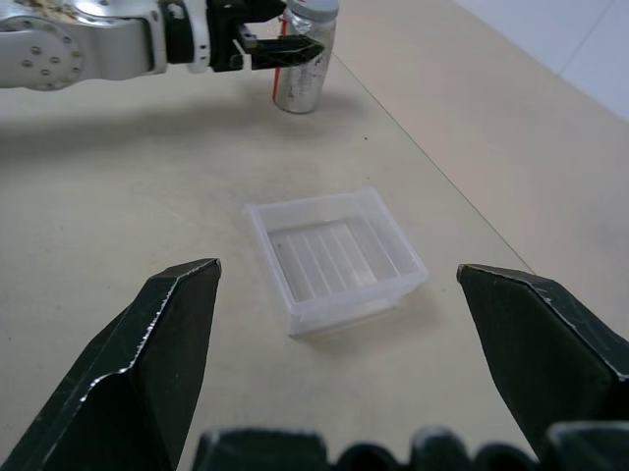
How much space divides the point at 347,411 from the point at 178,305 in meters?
0.189

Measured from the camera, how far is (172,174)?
1.068 feet

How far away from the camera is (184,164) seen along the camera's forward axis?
1.103ft

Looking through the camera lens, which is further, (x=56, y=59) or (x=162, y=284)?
(x=56, y=59)

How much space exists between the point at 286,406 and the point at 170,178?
0.205 m

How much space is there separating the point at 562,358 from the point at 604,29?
71.2 cm

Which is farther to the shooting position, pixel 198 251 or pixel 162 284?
pixel 198 251

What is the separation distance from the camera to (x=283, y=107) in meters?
0.418

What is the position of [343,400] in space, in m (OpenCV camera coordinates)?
(0.020, 0.101, 0.234)

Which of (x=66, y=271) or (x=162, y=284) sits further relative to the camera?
(x=66, y=271)

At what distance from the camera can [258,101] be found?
42.0cm

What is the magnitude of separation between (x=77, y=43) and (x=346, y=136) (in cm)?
25.1

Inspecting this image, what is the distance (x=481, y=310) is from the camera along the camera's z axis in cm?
9.3

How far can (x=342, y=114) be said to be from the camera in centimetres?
43.9

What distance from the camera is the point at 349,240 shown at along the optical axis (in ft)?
1.039

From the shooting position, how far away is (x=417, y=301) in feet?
0.956

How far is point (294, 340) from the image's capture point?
0.252 m

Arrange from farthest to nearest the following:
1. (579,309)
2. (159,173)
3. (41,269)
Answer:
1. (159,173)
2. (41,269)
3. (579,309)

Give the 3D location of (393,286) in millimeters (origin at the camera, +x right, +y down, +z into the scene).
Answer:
(63, 38, 290)

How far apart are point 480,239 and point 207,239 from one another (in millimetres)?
238

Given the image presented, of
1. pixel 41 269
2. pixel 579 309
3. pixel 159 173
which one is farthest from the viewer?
pixel 159 173

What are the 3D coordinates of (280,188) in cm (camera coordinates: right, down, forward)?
(-2.6, -4.0, 34.0)

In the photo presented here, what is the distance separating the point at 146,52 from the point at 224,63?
2.47 inches
